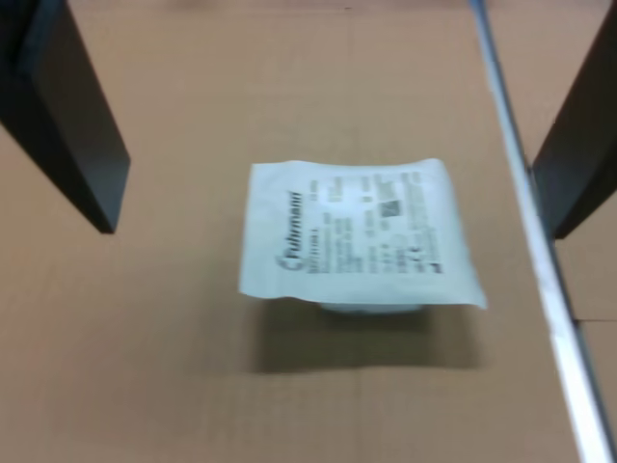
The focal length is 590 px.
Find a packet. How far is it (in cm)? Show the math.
Position in the image: (358, 237)
Edges: (244, 238), (463, 234)
Size in pixels = √((463 - 244)² + (238 - 234)²) = 219 px
Actual size ≈ 8.6 cm
Distance from the camera = focal length · actual size / size in pixels = 590 · 8.6 / 219 = 23.2 cm
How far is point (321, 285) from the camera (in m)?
0.217
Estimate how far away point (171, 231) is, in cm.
27.0
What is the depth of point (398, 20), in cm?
36.1
